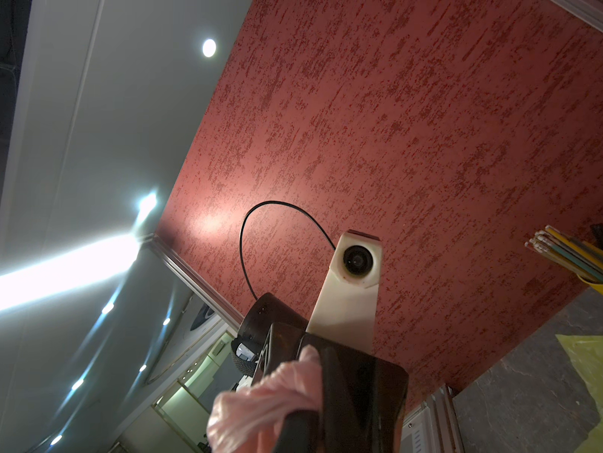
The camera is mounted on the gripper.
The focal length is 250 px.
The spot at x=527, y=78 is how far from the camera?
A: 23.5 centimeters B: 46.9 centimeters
B
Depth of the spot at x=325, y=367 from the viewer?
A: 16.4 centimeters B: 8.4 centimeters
B
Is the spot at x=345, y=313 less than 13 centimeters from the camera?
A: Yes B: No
B
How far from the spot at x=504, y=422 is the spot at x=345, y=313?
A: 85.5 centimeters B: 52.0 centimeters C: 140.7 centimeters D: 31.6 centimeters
B
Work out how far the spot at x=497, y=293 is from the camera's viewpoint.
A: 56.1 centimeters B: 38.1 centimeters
A
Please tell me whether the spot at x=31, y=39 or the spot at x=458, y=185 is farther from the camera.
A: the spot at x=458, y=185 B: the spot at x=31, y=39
B
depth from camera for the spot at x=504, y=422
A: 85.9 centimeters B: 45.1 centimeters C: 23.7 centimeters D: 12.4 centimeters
B
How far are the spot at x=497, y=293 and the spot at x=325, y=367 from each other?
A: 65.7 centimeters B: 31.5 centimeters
A
